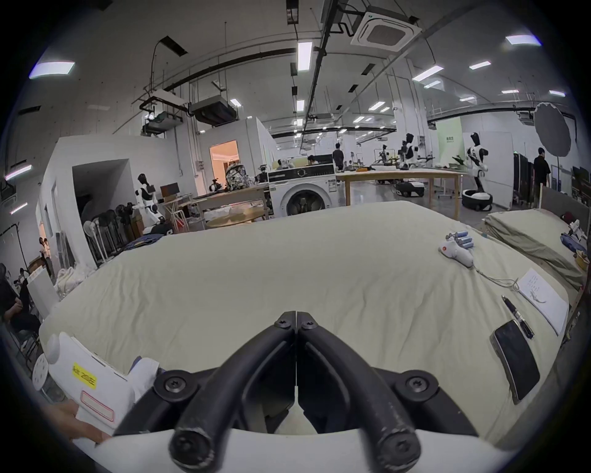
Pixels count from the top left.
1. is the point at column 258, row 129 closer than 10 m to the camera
Yes
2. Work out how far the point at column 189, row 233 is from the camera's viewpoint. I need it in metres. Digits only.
1.04
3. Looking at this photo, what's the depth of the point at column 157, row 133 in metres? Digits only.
4.23
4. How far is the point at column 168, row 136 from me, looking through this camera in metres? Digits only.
4.61
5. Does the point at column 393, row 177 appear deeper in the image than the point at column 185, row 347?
Yes
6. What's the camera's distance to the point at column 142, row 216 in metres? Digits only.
3.68
